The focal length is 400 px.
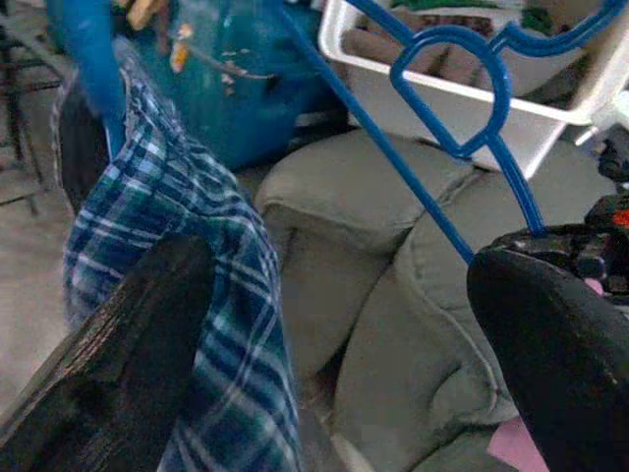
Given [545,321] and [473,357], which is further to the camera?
[473,357]

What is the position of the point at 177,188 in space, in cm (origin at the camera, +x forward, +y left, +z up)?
(11.9, 4.2, 1.4)

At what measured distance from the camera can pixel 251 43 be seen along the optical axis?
0.52m

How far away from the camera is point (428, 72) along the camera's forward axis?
1.835ft

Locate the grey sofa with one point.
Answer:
[393, 296]

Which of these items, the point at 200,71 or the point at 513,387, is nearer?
the point at 513,387

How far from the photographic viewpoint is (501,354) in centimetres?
8.8

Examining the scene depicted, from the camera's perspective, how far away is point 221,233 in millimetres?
120

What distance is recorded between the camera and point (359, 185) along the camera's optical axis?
50.4 cm

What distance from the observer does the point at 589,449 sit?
64mm

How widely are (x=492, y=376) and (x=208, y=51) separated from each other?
541mm

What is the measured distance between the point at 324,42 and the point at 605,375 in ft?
1.99

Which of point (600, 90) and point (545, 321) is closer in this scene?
point (545, 321)

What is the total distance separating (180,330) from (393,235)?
432 mm

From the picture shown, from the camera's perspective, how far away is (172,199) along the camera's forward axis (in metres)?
0.12

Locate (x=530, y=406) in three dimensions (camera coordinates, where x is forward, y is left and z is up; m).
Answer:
(0.077, -0.041, -0.033)

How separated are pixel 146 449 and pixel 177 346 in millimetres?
18

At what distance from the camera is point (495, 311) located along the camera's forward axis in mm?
90
